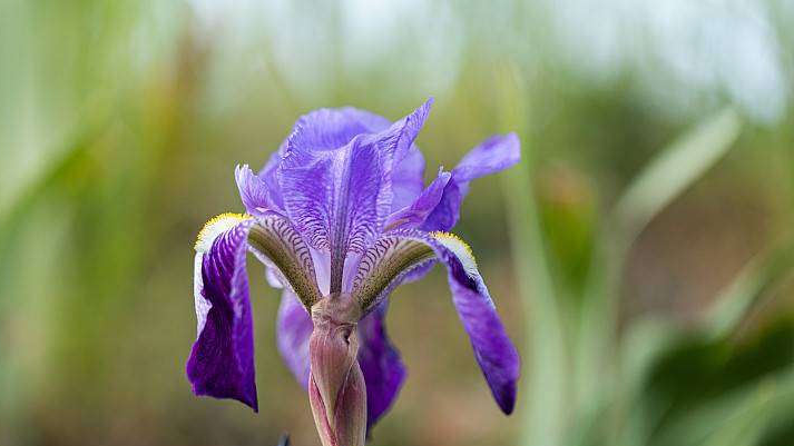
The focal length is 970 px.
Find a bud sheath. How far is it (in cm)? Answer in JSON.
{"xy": [337, 385], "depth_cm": 23.3}
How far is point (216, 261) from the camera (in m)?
0.228
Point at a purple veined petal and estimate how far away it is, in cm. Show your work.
Location: (233, 298)
Edges: (211, 394), (264, 218)
Size in pixels = √((264 − 211)² + (394 − 218)²) = 184 px
True size ≈ 4.3 cm
Depth = focal length × true size / size in pixels = 970 × 4.3 / 184 = 22.7 cm
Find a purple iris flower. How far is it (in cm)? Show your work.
Location: (343, 248)
Edges: (198, 321), (517, 161)
Size in pixels = √((517 − 198)² + (321 − 161)²) = 357 px
True size ≈ 8.9 cm
Depth = focal length × true size / size in pixels = 970 × 8.9 / 357 = 24.2 cm
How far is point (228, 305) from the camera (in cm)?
22.5
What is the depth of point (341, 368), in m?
0.232
